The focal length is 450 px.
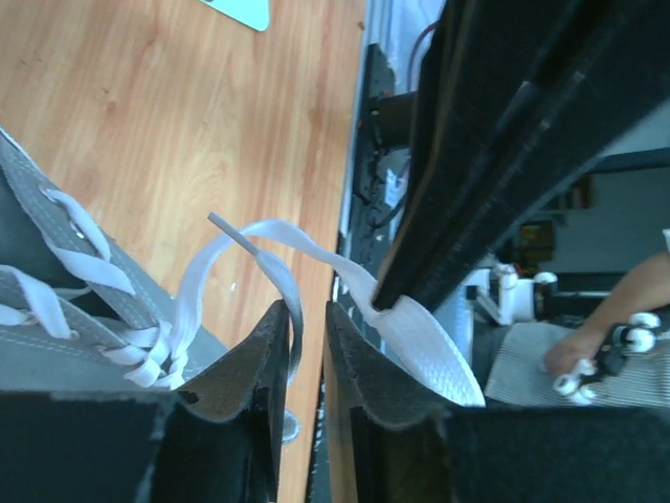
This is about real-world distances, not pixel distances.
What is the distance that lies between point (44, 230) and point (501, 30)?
0.157 m

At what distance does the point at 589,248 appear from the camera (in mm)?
4038

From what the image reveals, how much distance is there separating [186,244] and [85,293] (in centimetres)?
11.7

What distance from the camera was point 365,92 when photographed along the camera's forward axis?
529 millimetres

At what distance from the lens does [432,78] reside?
0.125 meters

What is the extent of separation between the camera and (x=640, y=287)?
96.2 centimetres

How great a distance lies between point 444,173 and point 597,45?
31mm

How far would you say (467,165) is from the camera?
0.088 metres

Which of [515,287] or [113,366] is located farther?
[515,287]

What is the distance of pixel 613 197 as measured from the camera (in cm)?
427.1

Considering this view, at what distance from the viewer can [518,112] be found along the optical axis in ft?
0.274

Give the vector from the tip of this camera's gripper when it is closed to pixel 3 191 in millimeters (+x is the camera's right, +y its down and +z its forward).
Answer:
(-106, -40, 2)

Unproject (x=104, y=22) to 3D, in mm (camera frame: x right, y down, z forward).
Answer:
(-126, -125, 240)

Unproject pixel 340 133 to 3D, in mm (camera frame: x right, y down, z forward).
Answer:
(5, -124, 480)

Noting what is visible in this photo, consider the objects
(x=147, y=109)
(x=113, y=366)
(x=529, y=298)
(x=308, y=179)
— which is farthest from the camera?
(x=529, y=298)

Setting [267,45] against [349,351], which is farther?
[267,45]

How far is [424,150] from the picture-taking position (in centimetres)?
12.3

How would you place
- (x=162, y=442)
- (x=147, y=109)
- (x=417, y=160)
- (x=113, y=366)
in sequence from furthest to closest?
(x=147, y=109), (x=113, y=366), (x=417, y=160), (x=162, y=442)

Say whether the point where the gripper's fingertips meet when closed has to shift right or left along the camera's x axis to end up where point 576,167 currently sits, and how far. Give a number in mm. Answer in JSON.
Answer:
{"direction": "right", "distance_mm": 52}

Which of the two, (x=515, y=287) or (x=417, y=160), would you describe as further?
(x=515, y=287)

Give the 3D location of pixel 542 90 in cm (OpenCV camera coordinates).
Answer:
(3.6, -2.8, 8.1)

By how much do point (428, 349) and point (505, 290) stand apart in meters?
1.097

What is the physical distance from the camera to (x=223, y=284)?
1.030 feet

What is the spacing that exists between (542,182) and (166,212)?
0.773 ft

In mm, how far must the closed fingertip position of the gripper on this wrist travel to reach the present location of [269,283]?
216

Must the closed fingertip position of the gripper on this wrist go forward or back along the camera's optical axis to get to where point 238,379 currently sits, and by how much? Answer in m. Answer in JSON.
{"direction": "back", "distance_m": 0.066}

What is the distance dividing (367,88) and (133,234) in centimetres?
36.4
